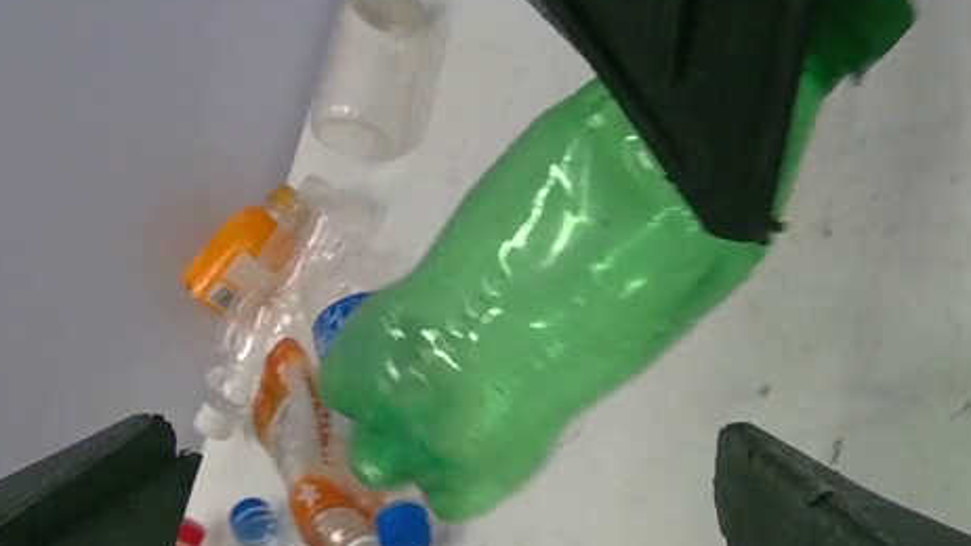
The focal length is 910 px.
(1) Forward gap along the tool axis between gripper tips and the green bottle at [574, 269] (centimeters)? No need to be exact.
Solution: Approximately 6 centimeters.
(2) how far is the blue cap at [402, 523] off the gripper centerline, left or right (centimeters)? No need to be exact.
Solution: Should be 4 centimeters to the left.
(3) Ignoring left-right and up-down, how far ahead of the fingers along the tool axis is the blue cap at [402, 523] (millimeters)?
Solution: About 151 millimeters, forward only.
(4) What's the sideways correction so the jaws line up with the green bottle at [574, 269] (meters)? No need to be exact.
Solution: It comes to 0.03 meters to the right.
